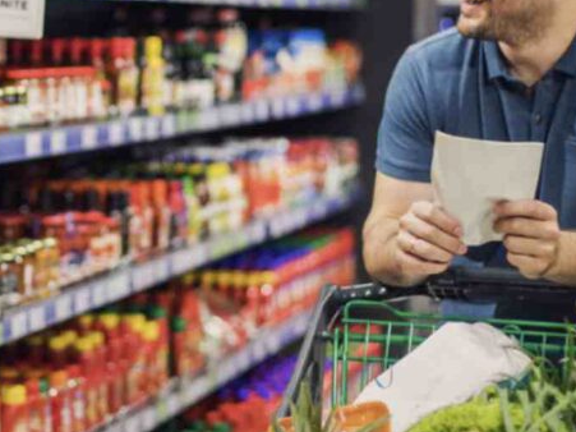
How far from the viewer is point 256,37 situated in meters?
6.22

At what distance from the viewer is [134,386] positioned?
460 centimetres

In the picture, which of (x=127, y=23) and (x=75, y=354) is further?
(x=127, y=23)

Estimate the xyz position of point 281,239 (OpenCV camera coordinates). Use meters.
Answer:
(-0.03, 0.11, 6.90)

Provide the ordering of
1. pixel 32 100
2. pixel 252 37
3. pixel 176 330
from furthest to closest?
pixel 252 37, pixel 176 330, pixel 32 100

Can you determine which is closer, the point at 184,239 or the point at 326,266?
the point at 184,239

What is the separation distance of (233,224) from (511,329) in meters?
3.11

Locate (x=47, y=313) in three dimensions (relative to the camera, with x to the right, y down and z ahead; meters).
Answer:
(-0.64, 0.26, 3.99)

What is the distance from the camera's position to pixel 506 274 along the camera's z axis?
2.46m

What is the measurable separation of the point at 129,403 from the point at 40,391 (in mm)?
603

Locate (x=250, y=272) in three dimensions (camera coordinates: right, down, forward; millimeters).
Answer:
(-143, 220, 5805)

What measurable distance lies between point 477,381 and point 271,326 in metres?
3.77

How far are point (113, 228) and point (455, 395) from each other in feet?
8.28

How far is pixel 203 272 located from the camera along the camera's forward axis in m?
5.73

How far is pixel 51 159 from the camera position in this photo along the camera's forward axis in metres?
5.20

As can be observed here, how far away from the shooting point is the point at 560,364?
2624mm

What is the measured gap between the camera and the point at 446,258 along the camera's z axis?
7.50 ft

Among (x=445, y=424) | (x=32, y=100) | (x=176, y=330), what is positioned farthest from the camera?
(x=176, y=330)

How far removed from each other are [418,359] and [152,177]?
3.09 m

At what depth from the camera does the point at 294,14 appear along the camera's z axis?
727 cm

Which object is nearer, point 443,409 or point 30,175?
point 443,409

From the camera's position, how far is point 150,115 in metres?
4.83

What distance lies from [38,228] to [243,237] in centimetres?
143
